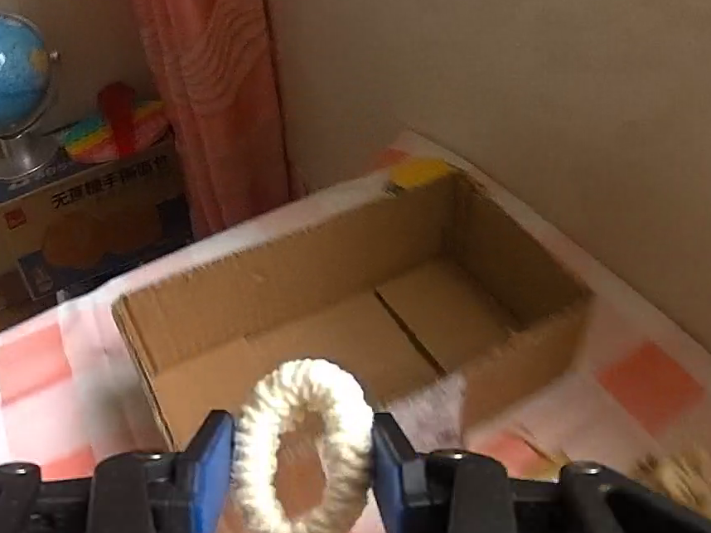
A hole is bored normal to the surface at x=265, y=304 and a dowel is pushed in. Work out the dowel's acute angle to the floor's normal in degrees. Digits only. 84
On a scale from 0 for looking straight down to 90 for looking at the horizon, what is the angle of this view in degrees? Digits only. 48
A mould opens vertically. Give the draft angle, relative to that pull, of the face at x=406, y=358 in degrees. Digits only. 88
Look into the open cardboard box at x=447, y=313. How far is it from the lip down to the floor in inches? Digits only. 2.5
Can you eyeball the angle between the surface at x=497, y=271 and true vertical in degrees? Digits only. 6
